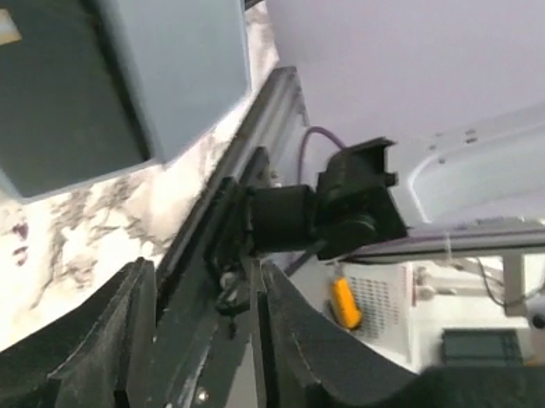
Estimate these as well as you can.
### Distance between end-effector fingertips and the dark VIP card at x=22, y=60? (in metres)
The gap is 0.086 m.

